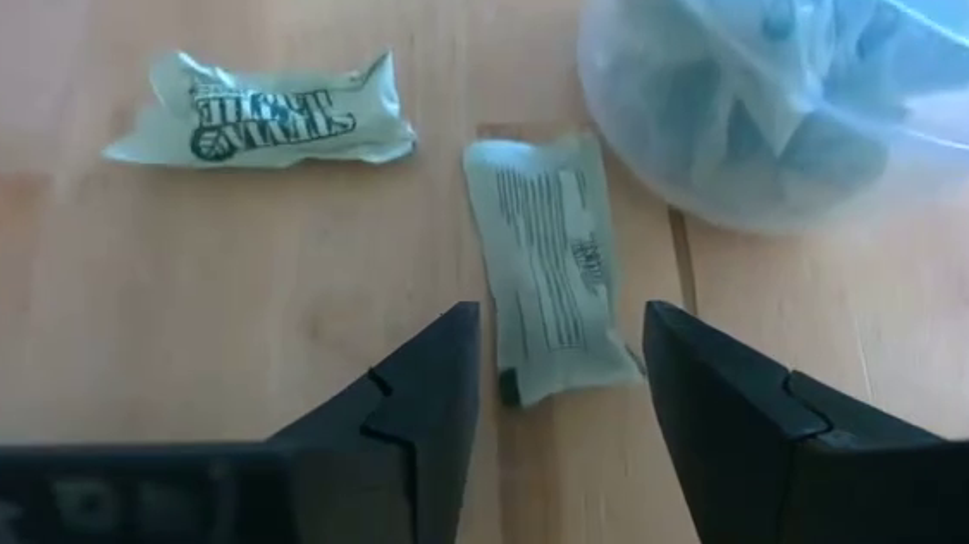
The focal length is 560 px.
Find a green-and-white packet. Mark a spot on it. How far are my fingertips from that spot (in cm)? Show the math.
Where the fingertips would meet: pixel (576, 333), depth: about 10.9 cm
Green-and-white packet: pixel (233, 119), depth: about 11.4 cm
Ahead = object depth - fingertip depth = 11.4 - 10.9 = 0.5 cm
Right of the fingertips: about -7.0 cm
Down from the fingertips: about -4.3 cm
Distance = sqrt(ahead^2 + right^2 + down^2) = sqrt(0.5^2 + (-7.0)^2 + (-4.3)^2) = 8.2 cm
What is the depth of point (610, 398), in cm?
11.4
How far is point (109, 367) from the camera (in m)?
0.102
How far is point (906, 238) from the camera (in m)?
0.139
